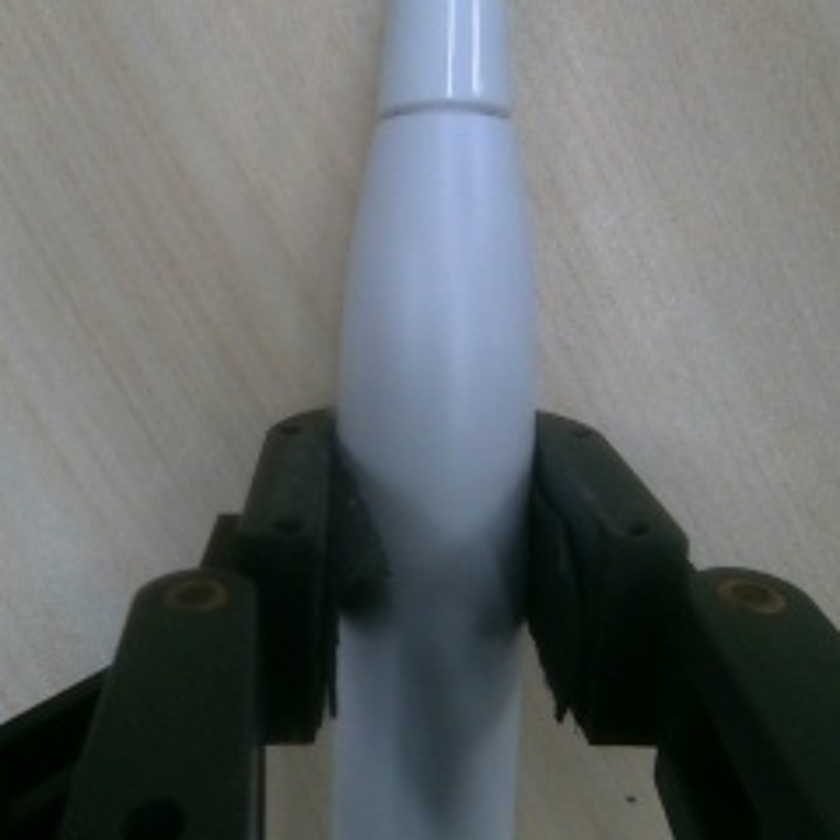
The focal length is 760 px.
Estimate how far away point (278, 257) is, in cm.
11.1
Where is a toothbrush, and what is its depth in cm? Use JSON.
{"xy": [435, 397], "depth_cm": 8.3}
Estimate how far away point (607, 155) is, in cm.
10.9
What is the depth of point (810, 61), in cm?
10.6
